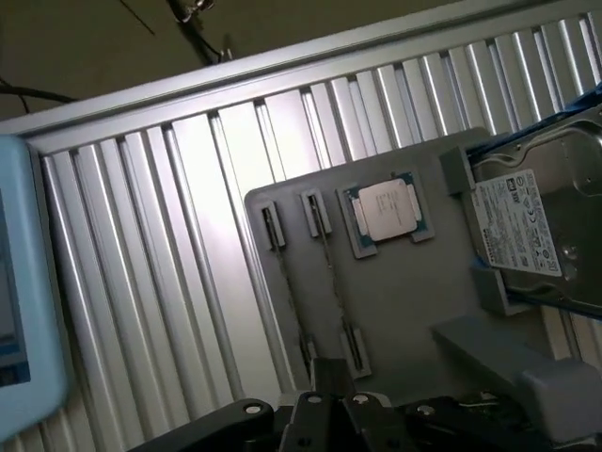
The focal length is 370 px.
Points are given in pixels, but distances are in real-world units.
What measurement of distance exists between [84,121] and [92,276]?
0.430 feet

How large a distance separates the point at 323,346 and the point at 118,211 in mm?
201

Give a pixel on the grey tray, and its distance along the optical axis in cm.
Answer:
(395,301), 29.7 cm

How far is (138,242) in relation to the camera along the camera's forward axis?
306mm

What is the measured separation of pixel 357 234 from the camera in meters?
0.289

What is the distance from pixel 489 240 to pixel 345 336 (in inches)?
4.98

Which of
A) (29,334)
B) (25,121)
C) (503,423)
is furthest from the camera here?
(25,121)

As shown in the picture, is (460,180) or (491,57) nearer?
(460,180)

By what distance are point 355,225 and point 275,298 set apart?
86 mm

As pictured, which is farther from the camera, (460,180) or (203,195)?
(203,195)

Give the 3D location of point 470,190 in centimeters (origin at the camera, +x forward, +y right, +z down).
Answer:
(27.3, 12.6, -2.9)

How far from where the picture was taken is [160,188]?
30.8 centimetres

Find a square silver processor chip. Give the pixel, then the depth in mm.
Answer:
[388,210], 285 mm

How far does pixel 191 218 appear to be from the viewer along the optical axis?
0.308 metres

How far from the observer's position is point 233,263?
0.306 meters

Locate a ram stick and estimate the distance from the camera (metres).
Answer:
(331, 274), 0.296 metres

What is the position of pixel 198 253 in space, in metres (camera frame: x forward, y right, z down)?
(0.309, -0.085, 0.019)

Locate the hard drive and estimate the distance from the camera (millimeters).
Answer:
[530,226], 215 millimeters

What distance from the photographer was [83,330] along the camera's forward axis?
0.993 feet

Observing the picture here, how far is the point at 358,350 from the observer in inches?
10.96

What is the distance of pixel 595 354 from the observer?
30.5 centimetres
